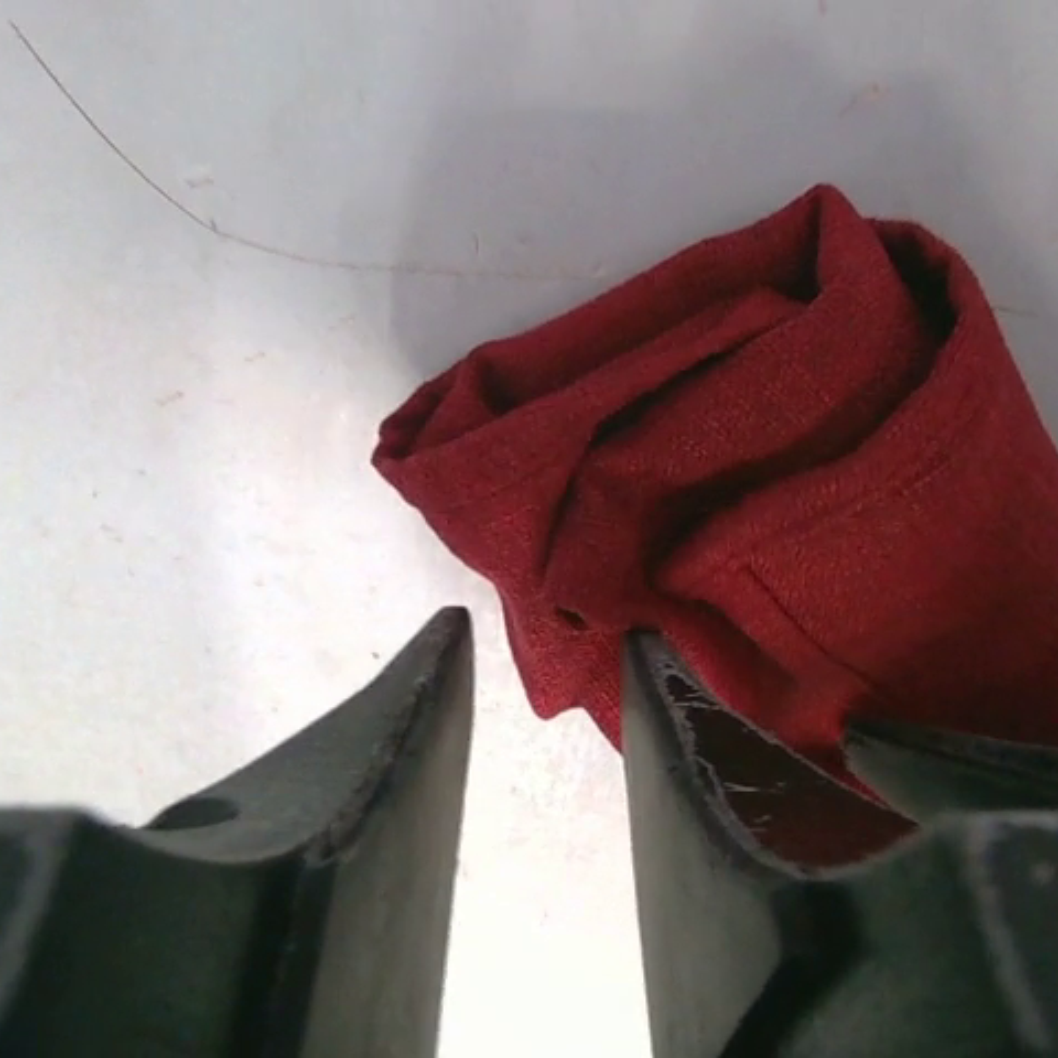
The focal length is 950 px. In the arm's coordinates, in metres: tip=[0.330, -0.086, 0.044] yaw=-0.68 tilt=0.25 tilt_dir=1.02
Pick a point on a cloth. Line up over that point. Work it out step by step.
Cloth: pixel (739, 463)
Where the gripper would land: (544, 635)
Error right in the image ~ 0.028 m
Error up in the image ~ 0.030 m
Image right, in the arm's axes = (cos(yaw), sin(yaw)) = (cos(-0.68), sin(-0.68)) = (0.778, -0.629)
Image up, in the arm's axes = (-sin(yaw), cos(yaw)) = (0.629, 0.778)
Move = error right * image right + error up * image up = 0.028 * (0.778, -0.629) + 0.030 * (0.629, 0.778) = (0.041, 0.006) m
New position = tip + move = (0.330, -0.086) + (0.041, 0.006) = (0.371, -0.080) m
Distance to move = sqrt(0.041**2 + 0.006**2) = 0.041 m
Already lined up (within 0.02 m)? 0.041 >= 0.02, so no
